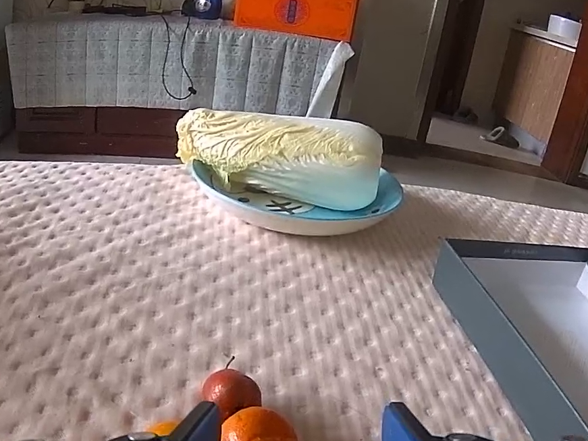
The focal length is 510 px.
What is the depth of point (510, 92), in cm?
312.4
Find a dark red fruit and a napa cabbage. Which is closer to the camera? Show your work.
Dark red fruit: at (230, 389), depth ≈ 23.9 cm
Napa cabbage: at (283, 160), depth ≈ 43.5 cm
Depths: 23.9 < 43.5
Answer: dark red fruit
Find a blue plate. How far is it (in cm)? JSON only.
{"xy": [304, 220], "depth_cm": 40.3}
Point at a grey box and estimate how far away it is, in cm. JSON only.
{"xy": [499, 317], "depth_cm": 30.8}
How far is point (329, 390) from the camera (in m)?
0.287
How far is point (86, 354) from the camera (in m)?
0.276
